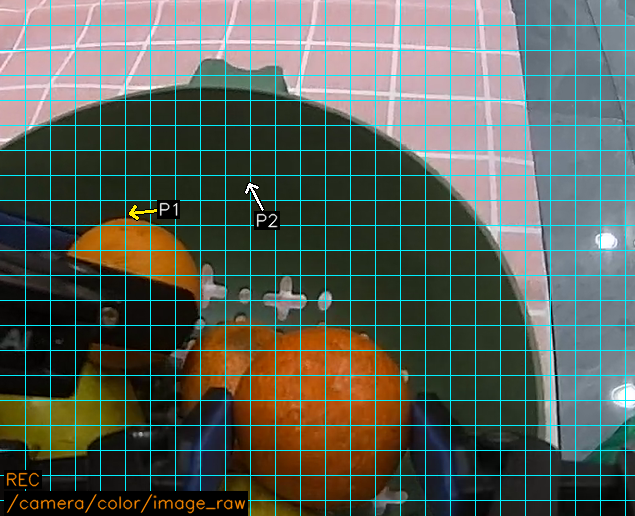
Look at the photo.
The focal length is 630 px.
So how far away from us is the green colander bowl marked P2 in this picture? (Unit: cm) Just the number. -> 21.4
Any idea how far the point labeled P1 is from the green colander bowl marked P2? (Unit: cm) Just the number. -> 4.6
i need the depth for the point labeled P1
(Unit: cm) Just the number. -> 22.2
